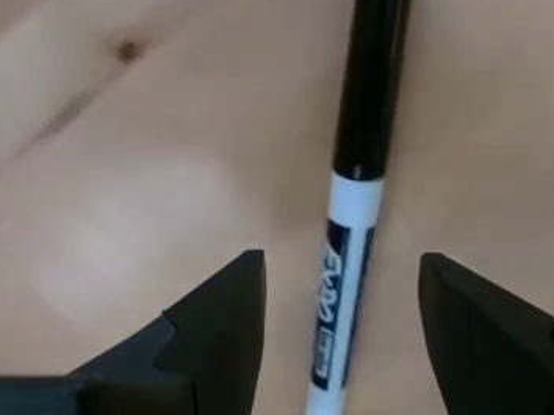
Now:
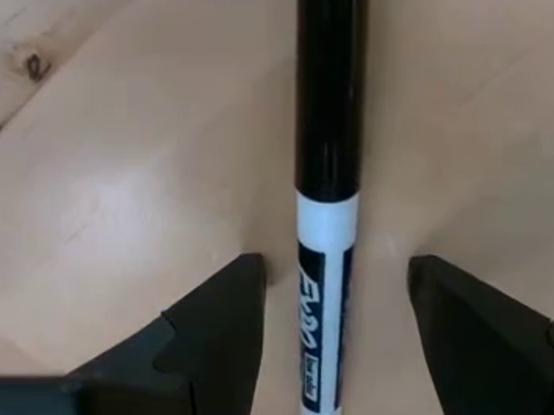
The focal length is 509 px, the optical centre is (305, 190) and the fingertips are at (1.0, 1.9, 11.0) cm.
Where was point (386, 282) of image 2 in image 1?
[399, 272]
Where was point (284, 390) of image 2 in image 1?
[294, 369]
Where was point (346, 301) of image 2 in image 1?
[364, 279]
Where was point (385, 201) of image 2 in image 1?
[407, 197]
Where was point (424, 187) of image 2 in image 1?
[445, 184]
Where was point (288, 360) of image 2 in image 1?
[302, 338]
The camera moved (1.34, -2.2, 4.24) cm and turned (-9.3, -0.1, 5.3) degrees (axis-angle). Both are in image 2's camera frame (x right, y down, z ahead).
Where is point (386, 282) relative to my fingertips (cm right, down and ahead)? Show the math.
Same point in image 1: (399, 272)
Lens distortion: small
Corrected for the turn = (399, 272) rotated by (9.3, 0.1, -5.3) degrees = (402, 180)
Disparity in y = 180 - 282 = -102 px
Pixels from centre = 180 - 190 = -10 px
Depth = (focal length × move down - pixels from centre × move ahead) / disparity = (509 × (-2.2) - (-10) × 4.24) / (-102) = (-1119.8 - (-42.4)) / (-102) = -1077.4 / (-102) = 10.6 cm
Right of the camera = (x - centre x) × depth / focal length = (386 - 305) × 10.6 / 509 = 1.7 cm
Down from the camera = (y - centre y) × depth / focal length = (282 - 190) × 10.6 / 509 = 1.9 cm
From the fingertips = (right, down, depth) - fingertips = (1.7, 1.9, 10.6) - (1.0, 1.9, 11.0) = (0.7, 0.0, -0.4) cm
If I closed now, would that point be between the fingertips? yes
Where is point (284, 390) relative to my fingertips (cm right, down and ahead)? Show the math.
Same point in image 1: (294, 369)
Lens distortion: small
Corrected for the turn = (294, 369) rotated by (9.3, 0.1, -5.3) degrees = (307, 281)
Disparity in y = 281 - 390 = -109 px
Pixels from centre = 281 - 190 = 91 px
Depth = (focal length × move down - pixels from centre × move ahead) / disparity = (509 × (-2.2) - 91 × 4.24) / (-109) = (-1119.8 - 385.84) / (-109) = -1505.64 / (-109) = 13.8 cm
Right of the camera = (x - centre x) × depth / focal length = (284 - 305) × 13.8 / 509 = -0.6 cm
Down from the camera = (y - centre y) × depth / focal length = (390 - 190) × 13.8 / 509 = 5.4 cm
From the fingertips = (right, down, depth) - fingertips = (-0.6, 5.4, 13.8) - (1.0, 1.9, 11.0) = (-1.6, 3.5, 2.8) cm
If I closed now, would that point be between the fingertips? no
